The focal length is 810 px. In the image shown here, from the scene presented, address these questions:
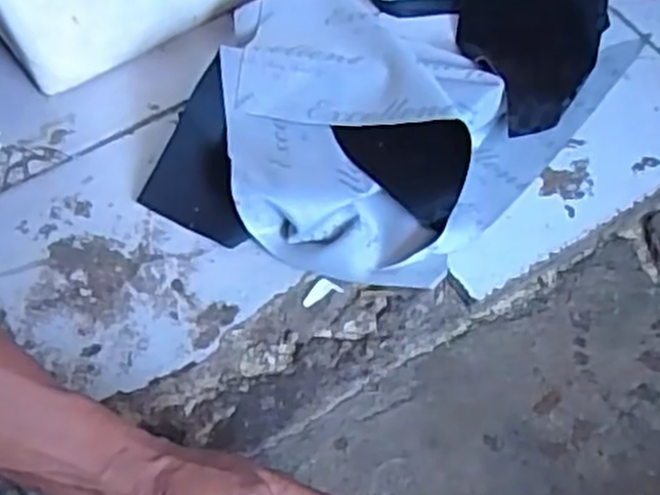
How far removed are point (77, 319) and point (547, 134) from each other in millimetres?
396

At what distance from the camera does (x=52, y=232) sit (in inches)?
25.34

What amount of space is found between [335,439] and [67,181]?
30.3 centimetres

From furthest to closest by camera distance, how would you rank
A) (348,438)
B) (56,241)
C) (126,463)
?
(56,241)
(348,438)
(126,463)

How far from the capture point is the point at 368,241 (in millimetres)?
618

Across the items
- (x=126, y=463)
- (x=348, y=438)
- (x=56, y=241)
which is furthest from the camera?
(x=56, y=241)

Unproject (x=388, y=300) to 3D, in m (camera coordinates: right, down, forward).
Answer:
(0.045, 0.041, 0.613)

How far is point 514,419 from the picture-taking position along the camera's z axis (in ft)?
1.832

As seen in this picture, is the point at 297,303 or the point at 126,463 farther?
the point at 297,303

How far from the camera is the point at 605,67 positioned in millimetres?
702

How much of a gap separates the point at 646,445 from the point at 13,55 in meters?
0.603

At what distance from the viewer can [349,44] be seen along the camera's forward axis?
661 millimetres

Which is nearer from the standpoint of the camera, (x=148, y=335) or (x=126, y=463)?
(x=126, y=463)

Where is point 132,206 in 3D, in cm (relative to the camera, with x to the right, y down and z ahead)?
(-15.5, -3.2, 65.1)

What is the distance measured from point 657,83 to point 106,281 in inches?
19.34

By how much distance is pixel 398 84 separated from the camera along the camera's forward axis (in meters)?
0.635

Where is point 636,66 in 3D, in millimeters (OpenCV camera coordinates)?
(274, -162, 708)

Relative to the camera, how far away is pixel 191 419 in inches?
22.55

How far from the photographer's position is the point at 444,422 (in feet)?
1.848

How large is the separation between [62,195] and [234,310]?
6.95 inches

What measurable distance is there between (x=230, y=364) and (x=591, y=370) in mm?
264

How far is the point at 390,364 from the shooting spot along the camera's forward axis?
0.589m

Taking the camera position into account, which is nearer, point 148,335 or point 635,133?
point 148,335
